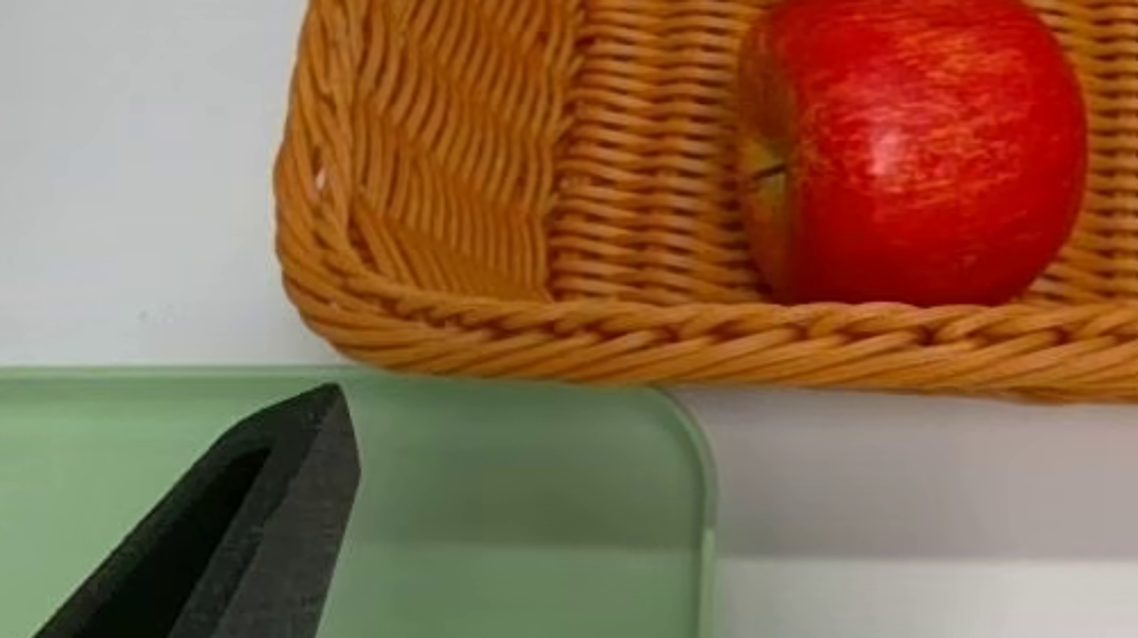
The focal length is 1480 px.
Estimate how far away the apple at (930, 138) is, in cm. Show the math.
True size ~ 7.6 cm
Edges: (737, 138), (1086, 138)
Size in pixels = 1086 - 737 = 349 px
Depth = focal length * true size / size in pixels = 1480 * 7.6 / 349 = 32.2 cm
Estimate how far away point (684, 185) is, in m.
0.382
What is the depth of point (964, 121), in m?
0.298
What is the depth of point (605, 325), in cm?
28.3
